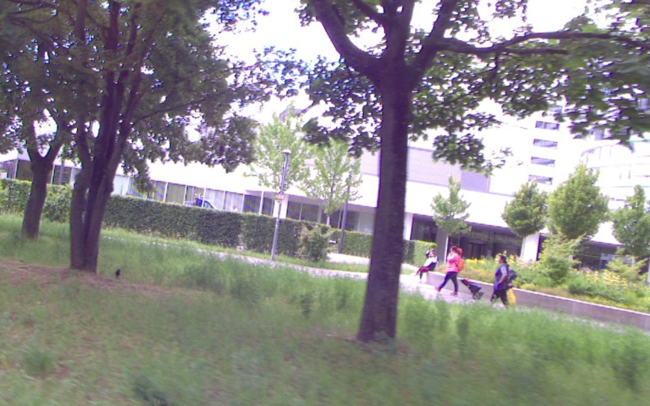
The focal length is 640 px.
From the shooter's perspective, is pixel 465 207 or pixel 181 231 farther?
pixel 465 207

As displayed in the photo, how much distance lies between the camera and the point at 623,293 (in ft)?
70.8

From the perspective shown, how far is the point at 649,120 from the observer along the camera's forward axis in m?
6.13

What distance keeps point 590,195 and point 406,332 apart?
74.0 ft

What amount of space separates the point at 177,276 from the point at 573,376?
6.75 meters

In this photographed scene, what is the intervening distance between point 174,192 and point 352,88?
144ft

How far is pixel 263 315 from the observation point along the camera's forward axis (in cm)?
855

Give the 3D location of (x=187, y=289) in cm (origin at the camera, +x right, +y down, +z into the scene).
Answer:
(-245, 148, 1120)

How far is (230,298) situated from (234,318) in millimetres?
2333

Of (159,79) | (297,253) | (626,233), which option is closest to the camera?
(159,79)

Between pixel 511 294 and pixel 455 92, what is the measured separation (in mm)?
8182

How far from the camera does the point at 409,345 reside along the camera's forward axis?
24.9 feet

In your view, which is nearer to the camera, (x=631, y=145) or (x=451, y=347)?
(x=631, y=145)

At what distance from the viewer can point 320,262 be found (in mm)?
24458

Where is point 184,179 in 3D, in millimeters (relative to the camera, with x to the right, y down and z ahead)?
(-11961, -1938, 53648)

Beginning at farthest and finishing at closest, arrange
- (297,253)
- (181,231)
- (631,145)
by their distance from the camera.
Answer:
1. (181,231)
2. (297,253)
3. (631,145)

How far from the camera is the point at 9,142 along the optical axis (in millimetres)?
11173

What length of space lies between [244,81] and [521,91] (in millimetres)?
5226

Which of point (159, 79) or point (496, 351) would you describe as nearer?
point (496, 351)

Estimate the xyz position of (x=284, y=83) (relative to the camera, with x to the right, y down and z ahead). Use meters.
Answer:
(-0.73, -2.03, 11.37)

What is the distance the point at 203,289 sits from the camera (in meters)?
11.4

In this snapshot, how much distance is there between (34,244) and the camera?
14761 millimetres

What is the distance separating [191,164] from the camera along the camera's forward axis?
13091mm
